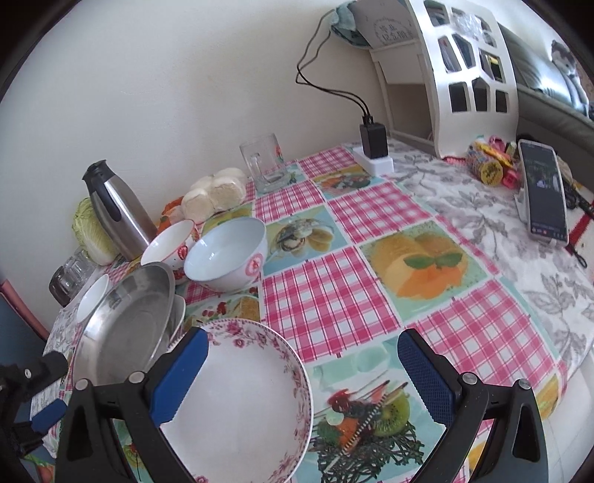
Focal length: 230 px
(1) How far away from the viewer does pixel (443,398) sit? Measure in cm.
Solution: approx. 5.8 cm
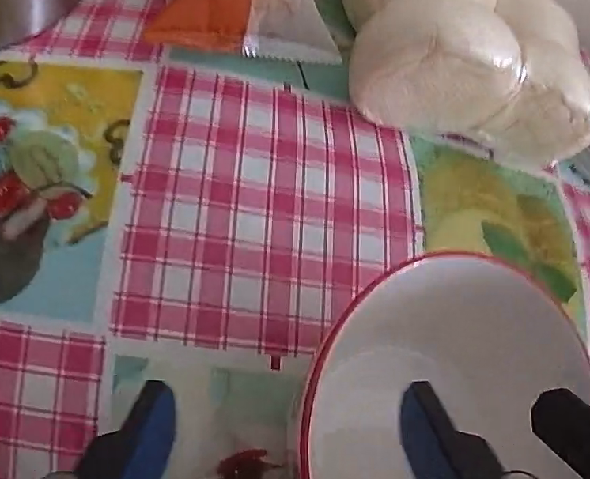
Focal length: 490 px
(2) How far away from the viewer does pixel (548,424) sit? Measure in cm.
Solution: approx. 13.6 cm
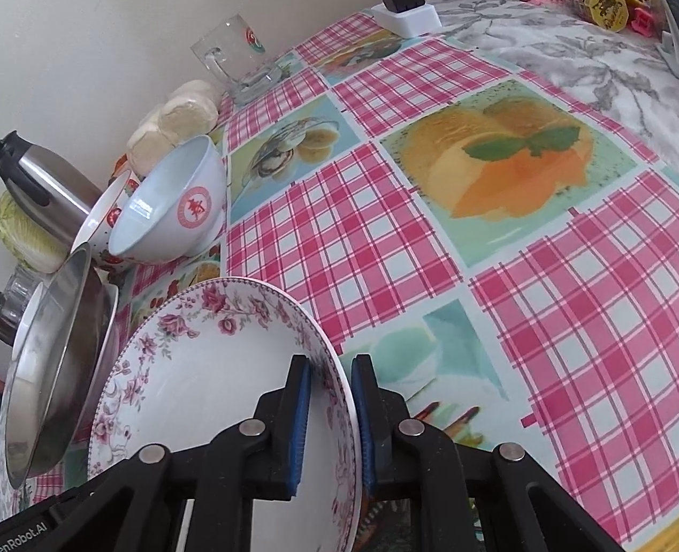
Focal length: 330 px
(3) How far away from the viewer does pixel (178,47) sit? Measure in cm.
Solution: approx. 43.7 cm
